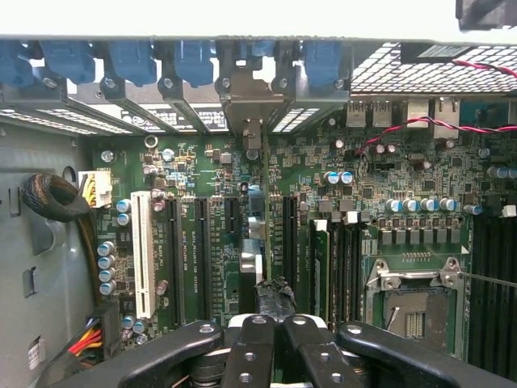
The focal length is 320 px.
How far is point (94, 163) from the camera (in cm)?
21.9
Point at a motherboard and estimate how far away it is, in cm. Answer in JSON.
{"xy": [363, 226], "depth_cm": 22.2}
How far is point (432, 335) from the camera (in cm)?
24.0
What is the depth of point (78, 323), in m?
0.208
